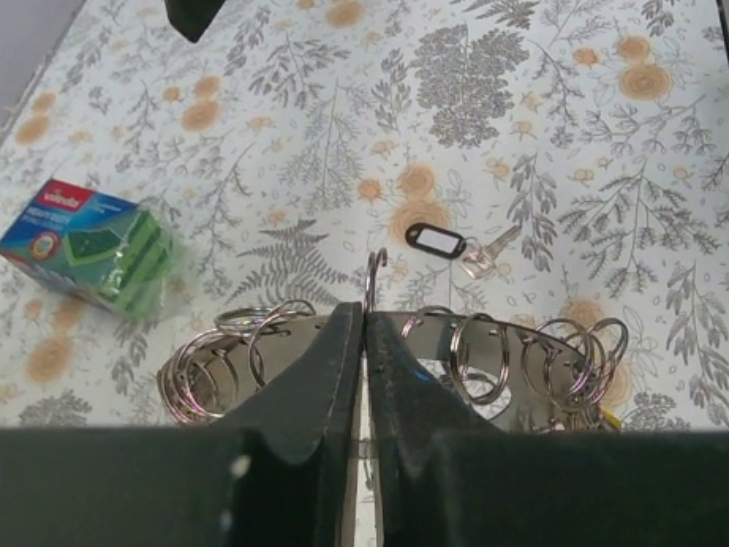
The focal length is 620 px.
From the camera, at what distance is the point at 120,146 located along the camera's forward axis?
610 millimetres

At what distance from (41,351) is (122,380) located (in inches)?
3.42

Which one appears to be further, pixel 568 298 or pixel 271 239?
pixel 271 239

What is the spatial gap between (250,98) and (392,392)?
1.812ft

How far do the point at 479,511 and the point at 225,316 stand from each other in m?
0.442

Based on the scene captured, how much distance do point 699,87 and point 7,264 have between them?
0.614m

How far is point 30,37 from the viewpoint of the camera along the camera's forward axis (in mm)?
729

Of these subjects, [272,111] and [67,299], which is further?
[272,111]

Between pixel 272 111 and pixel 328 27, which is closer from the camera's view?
pixel 272 111

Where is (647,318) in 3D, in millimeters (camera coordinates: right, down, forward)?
(183, 29, 400)

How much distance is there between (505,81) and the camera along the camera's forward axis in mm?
530

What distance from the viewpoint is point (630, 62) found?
50.8cm

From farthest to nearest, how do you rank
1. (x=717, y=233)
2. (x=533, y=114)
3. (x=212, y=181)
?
(x=212, y=181) → (x=533, y=114) → (x=717, y=233)

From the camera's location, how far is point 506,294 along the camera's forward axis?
0.431m

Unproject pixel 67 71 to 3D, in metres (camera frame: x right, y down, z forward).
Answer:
(-0.341, -0.231, 0.699)

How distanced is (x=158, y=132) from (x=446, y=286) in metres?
0.342

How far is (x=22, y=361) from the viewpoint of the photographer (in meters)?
0.506

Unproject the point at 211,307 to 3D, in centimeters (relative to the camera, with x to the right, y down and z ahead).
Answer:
(-12.0, 2.6, 48.7)

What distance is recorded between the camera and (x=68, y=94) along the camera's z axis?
0.676 metres

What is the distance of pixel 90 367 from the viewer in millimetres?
485

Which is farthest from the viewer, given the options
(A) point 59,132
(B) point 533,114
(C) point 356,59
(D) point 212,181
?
(A) point 59,132

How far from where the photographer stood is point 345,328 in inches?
4.96

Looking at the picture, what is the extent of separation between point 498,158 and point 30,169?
1.530 ft
